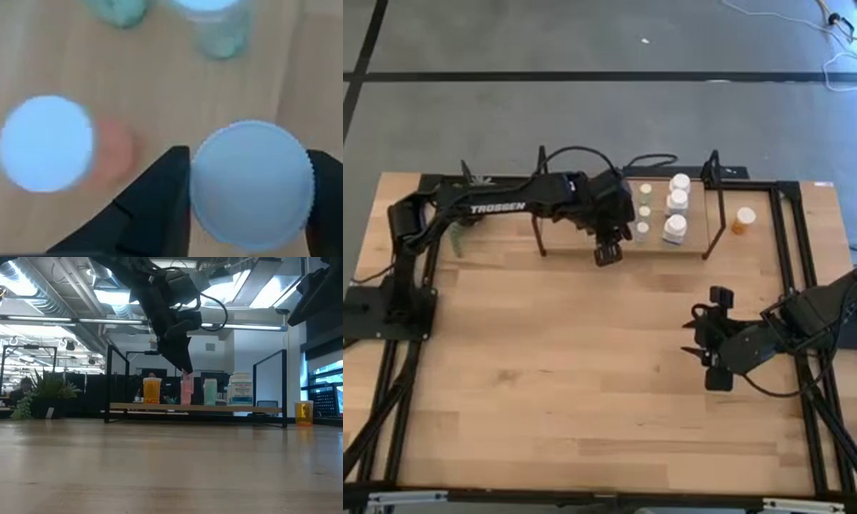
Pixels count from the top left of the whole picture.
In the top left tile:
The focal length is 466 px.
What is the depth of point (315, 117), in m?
0.226
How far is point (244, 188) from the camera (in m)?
0.092
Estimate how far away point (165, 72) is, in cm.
18.9
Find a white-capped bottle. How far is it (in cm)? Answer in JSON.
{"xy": [248, 186], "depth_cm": 9.2}
